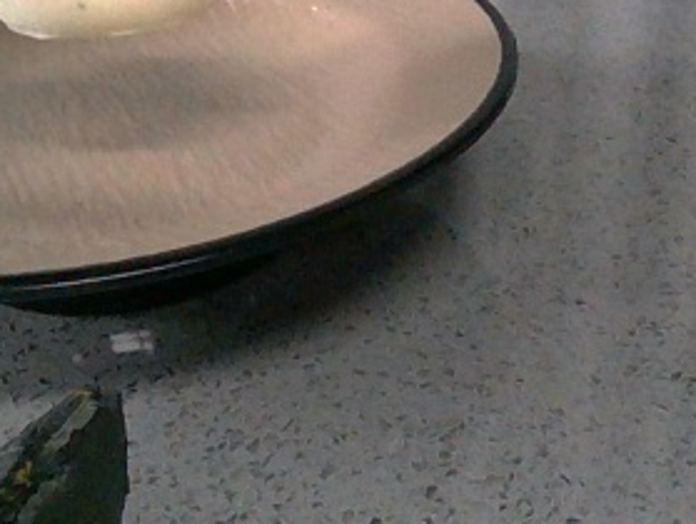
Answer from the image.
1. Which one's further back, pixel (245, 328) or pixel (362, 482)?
pixel (245, 328)
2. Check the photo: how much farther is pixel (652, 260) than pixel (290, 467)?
56mm
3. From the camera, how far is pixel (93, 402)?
96mm
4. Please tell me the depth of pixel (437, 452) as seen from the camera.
213mm
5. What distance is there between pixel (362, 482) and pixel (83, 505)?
119mm
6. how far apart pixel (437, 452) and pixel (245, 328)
63mm
